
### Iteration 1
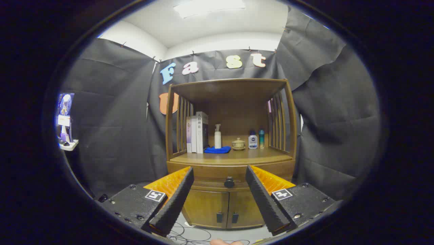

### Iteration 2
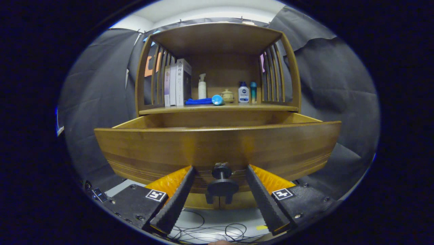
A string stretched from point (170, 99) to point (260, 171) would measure 49.6 cm.
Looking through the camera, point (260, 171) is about 11.9 cm away.
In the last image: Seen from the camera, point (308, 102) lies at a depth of 70.5 cm.
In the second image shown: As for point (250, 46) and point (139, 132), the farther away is point (250, 46).
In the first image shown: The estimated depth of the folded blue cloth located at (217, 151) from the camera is 60.9 cm.
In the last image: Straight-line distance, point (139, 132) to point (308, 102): 110.1 cm.
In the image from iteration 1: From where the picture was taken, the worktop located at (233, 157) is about 49.8 cm away.
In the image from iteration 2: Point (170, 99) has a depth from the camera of 46.9 cm.
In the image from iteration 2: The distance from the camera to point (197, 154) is 13.4 cm.
